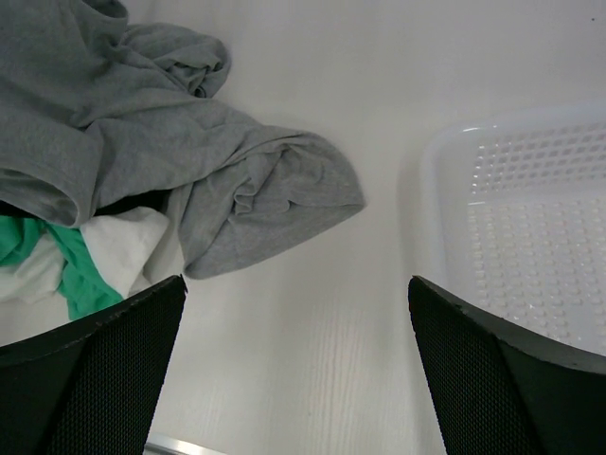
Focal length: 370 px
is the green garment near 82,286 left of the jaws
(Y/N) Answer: Y
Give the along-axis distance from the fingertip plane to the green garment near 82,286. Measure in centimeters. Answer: It's 16.2 centimeters.
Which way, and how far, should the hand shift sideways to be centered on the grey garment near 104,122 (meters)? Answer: Around 0.241 meters left.
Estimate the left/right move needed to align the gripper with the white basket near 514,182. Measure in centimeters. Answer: It comes to 20.9 centimeters right.
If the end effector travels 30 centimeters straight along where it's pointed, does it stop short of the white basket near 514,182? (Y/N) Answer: N
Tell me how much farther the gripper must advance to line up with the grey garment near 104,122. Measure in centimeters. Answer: Still 31.6 centimeters.
